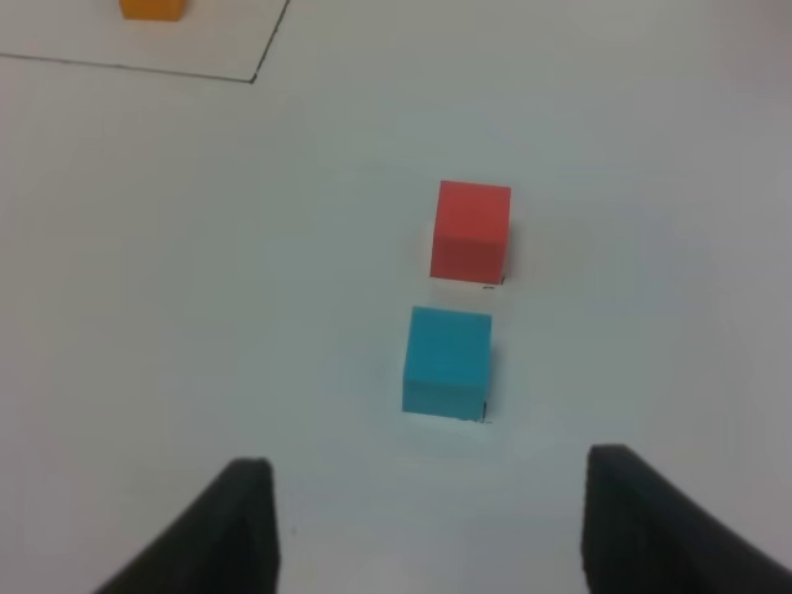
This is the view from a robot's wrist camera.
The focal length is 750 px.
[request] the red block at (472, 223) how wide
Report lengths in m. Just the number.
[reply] 0.040
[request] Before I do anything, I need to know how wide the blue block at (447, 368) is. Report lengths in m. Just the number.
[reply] 0.040
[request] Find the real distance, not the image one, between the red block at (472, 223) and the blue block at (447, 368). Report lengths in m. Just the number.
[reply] 0.090
